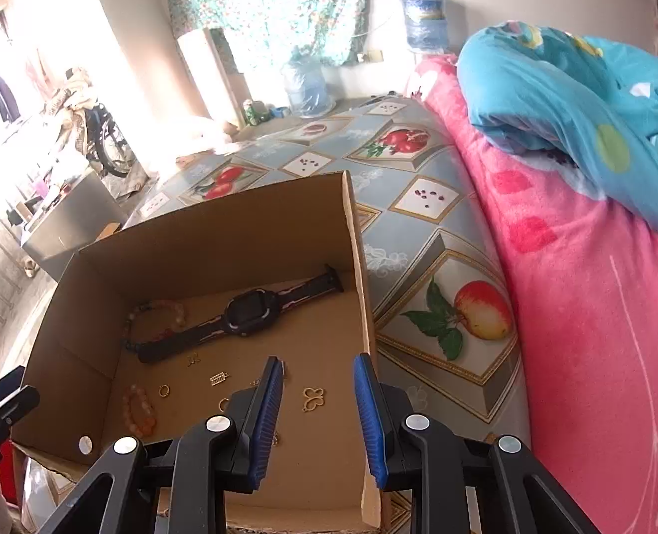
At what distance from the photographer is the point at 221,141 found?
1558 mm

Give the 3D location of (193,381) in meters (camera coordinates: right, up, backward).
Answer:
(-0.124, -0.103, -0.244)

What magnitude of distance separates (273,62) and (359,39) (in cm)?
55.9

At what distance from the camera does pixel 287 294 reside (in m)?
0.28

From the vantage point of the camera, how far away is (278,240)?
25.8 cm

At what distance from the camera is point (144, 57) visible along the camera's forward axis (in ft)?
3.99

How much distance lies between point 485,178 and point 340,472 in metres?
0.34

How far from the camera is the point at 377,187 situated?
360 millimetres

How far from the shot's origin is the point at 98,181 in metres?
1.15

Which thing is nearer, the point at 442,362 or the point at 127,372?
the point at 442,362

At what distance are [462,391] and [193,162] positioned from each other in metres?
0.60

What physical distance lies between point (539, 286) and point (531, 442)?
0.13 metres

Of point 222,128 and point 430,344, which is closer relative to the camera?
point 430,344

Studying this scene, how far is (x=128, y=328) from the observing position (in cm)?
30.1

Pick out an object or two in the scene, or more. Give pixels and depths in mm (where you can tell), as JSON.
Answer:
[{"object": "butterfly-shaped gold charm", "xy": [315, 398], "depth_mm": 217}, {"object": "pink blanket", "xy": [610, 363]}]

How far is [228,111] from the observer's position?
5.689 feet

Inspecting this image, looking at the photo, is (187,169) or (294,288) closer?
(294,288)

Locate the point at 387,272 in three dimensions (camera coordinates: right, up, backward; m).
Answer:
(0.053, -0.005, -0.275)
